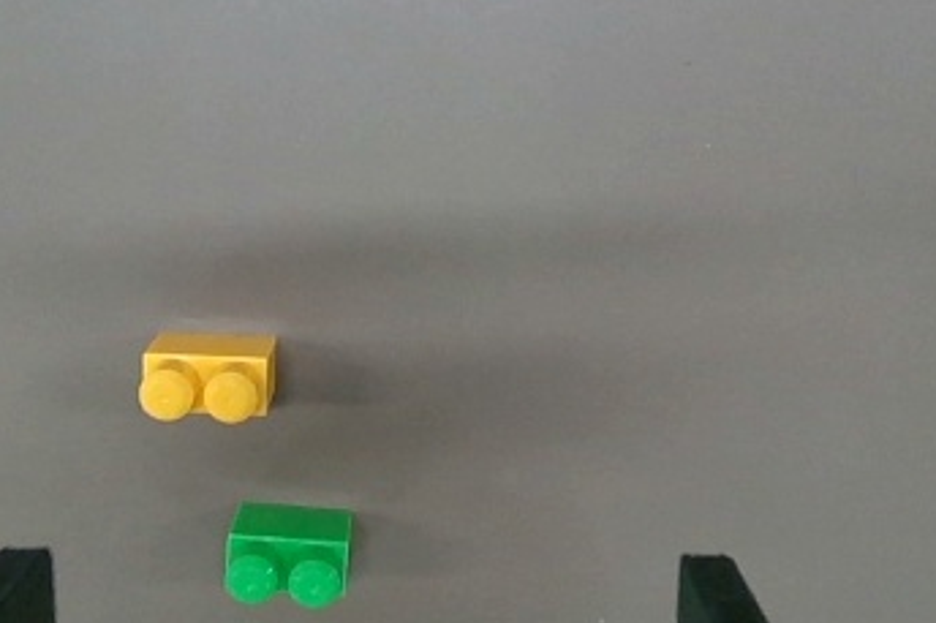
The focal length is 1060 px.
Looking at this picture, how long is the yellow block, in cm? No need to be exact.
=> about 6 centimeters
Looking at this picture, how long is the green brick, in cm? No need to be exact.
=> about 6 centimeters
I'd like to know the width of the green brick. (in cm) No need to be exact.
=> about 4 centimeters
How far is the yellow block from me, looking through this camera, in cm? No need to be exact.
=> about 52 centimeters
